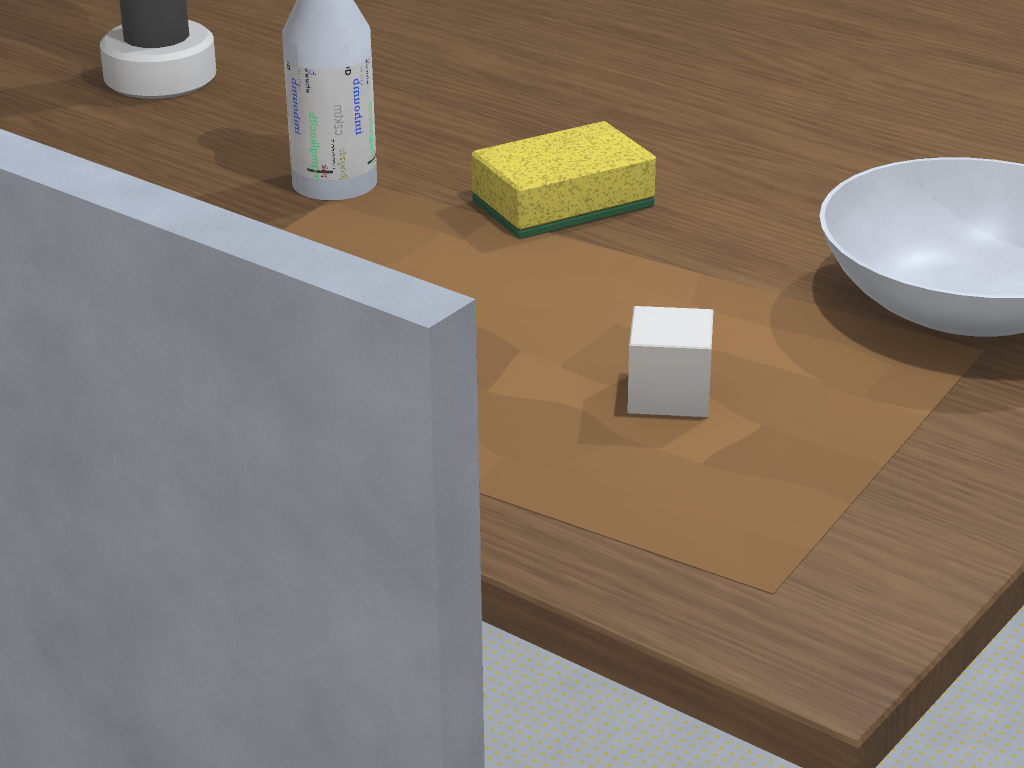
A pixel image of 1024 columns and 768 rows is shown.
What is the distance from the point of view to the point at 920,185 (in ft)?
4.436

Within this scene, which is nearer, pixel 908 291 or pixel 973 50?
pixel 908 291

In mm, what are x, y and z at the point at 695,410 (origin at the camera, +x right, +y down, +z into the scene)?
(103, 15, 1182)

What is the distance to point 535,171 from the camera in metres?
1.380

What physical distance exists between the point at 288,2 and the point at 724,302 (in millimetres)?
619

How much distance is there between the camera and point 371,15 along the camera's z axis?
1.732m

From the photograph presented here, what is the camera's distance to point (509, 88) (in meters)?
1.597

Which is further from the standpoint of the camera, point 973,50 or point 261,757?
point 973,50

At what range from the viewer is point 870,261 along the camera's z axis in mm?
1316

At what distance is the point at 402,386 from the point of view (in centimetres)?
57.0

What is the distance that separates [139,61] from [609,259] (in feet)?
1.420

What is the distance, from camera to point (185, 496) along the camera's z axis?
65.4cm

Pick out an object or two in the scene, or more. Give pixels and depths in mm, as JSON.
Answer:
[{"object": "block", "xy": [670, 361], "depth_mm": 1168}]

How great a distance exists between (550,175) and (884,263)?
0.223 metres

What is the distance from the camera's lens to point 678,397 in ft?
3.868

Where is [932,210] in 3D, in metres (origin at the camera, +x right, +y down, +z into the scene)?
(0.270, -0.111, 1.352)

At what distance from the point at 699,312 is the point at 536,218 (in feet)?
0.696

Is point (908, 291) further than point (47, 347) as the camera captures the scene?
Yes
